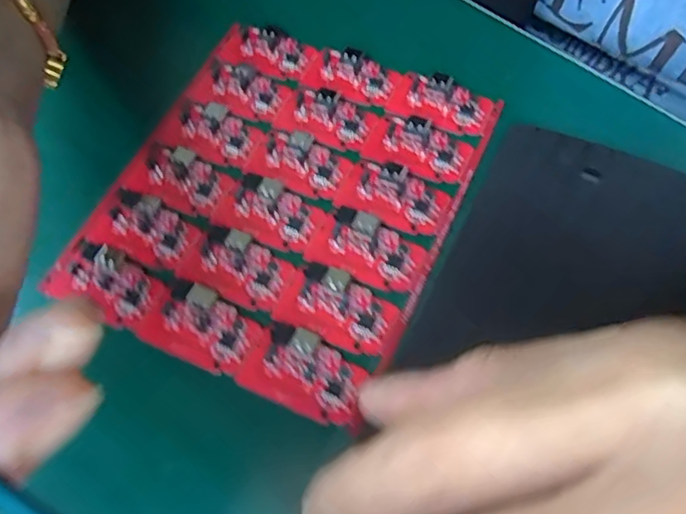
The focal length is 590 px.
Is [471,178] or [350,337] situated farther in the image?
[471,178]

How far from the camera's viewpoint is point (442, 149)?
0.681 ft

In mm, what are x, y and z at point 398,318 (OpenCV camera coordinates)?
(17, 19, 180)

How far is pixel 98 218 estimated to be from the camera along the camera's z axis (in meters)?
0.204

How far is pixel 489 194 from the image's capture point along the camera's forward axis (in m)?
0.195

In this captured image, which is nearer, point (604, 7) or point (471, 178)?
point (471, 178)

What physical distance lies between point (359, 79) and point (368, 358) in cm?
11.0

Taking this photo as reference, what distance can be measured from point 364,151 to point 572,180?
0.071 metres

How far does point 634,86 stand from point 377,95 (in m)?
0.141

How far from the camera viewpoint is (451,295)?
0.183 m

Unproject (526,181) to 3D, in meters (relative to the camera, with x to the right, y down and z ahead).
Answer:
(0.061, -0.025, 0.194)

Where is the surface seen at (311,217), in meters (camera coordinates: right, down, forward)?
(-0.010, -0.013, 0.199)

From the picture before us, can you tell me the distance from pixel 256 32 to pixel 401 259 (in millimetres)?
117

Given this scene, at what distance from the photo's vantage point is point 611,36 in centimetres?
23.3

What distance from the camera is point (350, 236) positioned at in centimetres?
19.4

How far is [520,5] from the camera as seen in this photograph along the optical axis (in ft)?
0.819

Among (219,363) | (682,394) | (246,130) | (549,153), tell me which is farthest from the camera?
(246,130)

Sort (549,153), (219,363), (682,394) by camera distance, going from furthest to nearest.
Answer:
(549,153)
(219,363)
(682,394)

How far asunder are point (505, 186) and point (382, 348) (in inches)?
2.71

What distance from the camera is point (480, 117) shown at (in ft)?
0.698

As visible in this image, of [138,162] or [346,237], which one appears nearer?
[346,237]

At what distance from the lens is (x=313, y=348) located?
0.577ft
